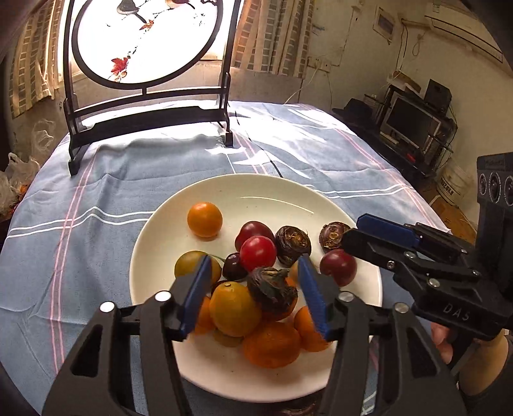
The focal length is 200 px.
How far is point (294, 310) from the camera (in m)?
0.168
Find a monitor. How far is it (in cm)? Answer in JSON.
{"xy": [414, 124], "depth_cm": 98.9}
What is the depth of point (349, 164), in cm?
41.9
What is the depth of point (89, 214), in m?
0.190
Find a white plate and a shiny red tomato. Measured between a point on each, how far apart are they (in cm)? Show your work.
White plate: pixel (275, 201), depth ≈ 26.1 cm
Shiny red tomato: pixel (257, 250), depth ≈ 15.6 cm
Difference in the image plane ≈ 5.1 cm
Depth difference = 26.1 - 15.6 = 10.5 cm
Total distance = √(difference in the image plane² + depth difference²) = √(5.1² + 10.5²) = 11.7 cm
